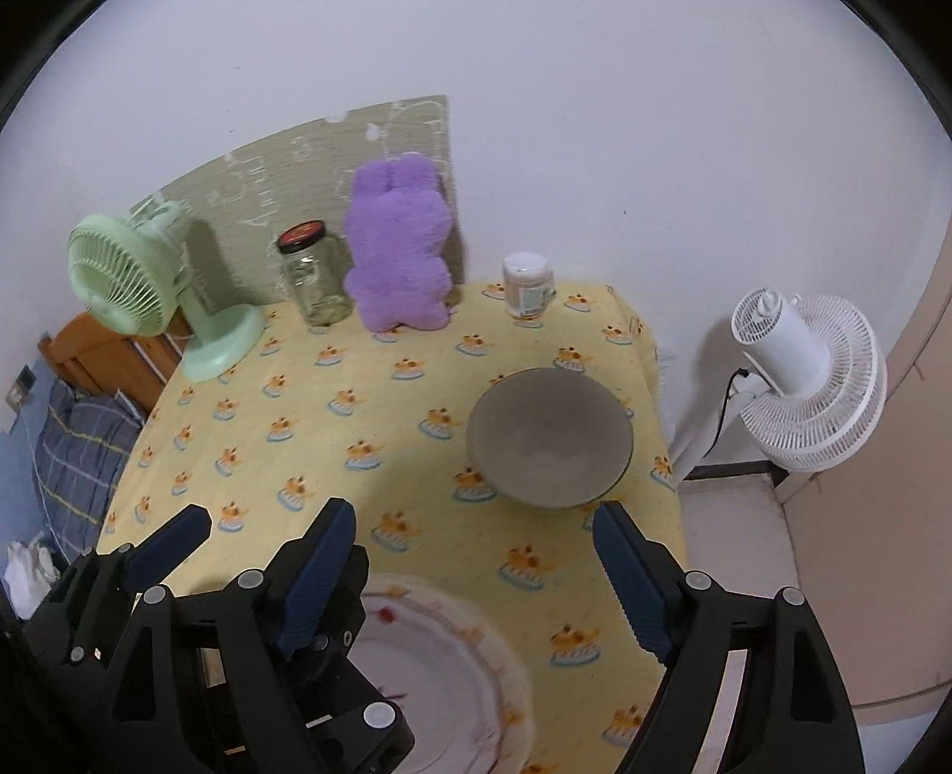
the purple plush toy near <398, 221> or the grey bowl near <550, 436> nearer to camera grey bowl
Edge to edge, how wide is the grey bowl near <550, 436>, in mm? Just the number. 125
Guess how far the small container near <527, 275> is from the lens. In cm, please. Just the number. 40.7
